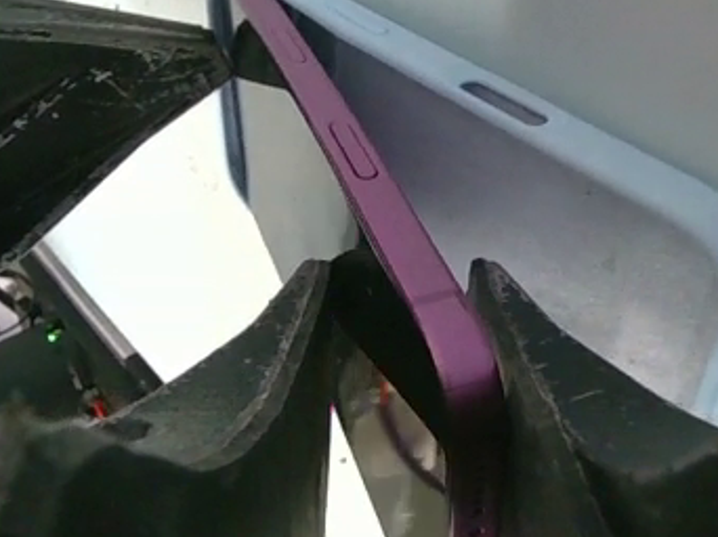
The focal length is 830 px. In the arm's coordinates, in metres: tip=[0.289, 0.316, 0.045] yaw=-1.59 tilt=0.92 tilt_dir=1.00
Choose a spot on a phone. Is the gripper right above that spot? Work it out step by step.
Phone: at (318, 189)
Where the gripper would land: (513, 218)
Error right in the image ≈ -0.023 m
Error up in the image ≈ 0.008 m
Image right, in the arm's axes = (cos(yaw), sin(yaw)) = (cos(-1.59), sin(-1.59)) = (-0.019, -1.000)
Image up, in the arm's axes = (-sin(yaw), cos(yaw)) = (1.000, -0.019)
Move = error right × image right + error up × image up = -0.023 × (-0.019, -1.000) + 0.008 × (1.000, -0.019) = (0.008, 0.023) m
New position = tip + move = (0.289, 0.316) + (0.008, 0.023) = (0.297, 0.339) m
Length of the move = √(0.008² + 0.023²) = 0.024 m
Lined up (within 0.02 m)? 0.024 ≥ 0.02, so no
